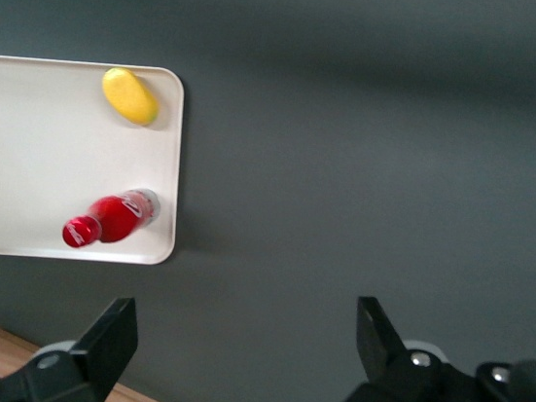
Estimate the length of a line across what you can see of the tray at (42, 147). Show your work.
True span ≈ 26.7 cm
Opposite edges: (55, 257), (68, 61)
Span in pixels = √((68 - 55)² + (257 - 61)²) = 196 px
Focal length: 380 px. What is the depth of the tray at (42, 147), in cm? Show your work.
Depth = focal length · true span / span in pixels = 380 · 26.7 / 196 = 51.8 cm
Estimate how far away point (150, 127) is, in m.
0.510
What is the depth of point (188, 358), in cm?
52.8
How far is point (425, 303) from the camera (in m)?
0.536
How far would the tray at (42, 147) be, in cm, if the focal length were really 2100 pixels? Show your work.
Depth = focal length · true span / span in pixels = 2100 · 26.7 / 196 = 286.1 cm
